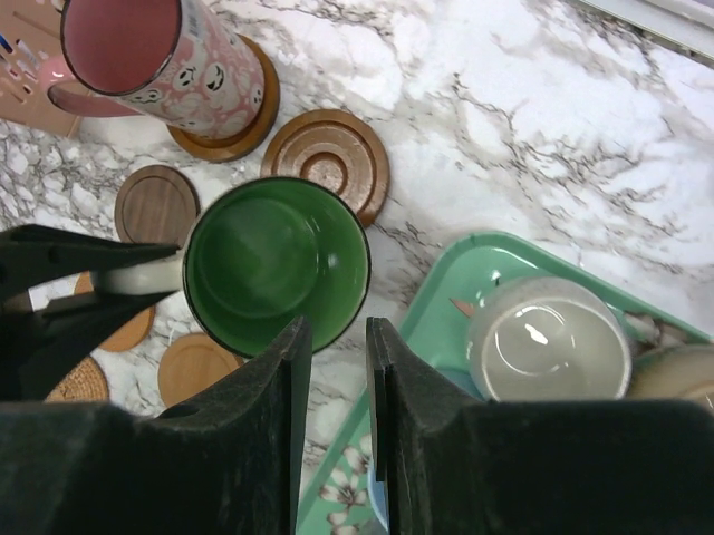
Looking at this frame, how far are the fingertips from the pink cup at pixel (162,60)?
=> about 210 millimeters
Is the green cup at pixel (276,253) on the gripper's right or left side?
=> left
Relative to the hand, does the brown coaster at pixel (326,147) fall on the left or right?
=> left
Along the approach vector, what's the offset from the TCP to the green cup at pixel (276,253)?
=> about 103 millimeters
Please estimate how far the brown coaster at pixel (326,147) lies ahead of the gripper tips along its pointing axis.
=> about 222 millimeters
